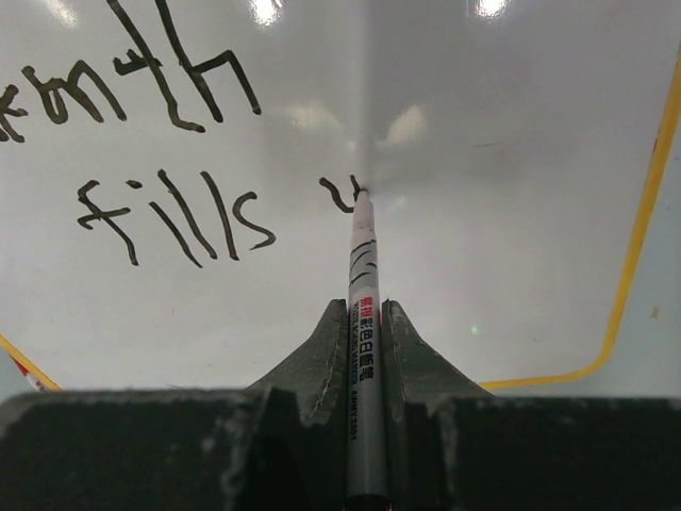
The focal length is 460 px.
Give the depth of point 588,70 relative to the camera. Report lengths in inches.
6.4
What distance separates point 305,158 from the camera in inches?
7.5
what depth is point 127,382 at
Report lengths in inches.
11.6
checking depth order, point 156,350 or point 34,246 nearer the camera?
point 34,246
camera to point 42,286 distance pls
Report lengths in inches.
9.5
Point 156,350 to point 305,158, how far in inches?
6.2
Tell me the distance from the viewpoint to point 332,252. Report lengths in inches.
8.8
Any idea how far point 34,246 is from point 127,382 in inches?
4.3
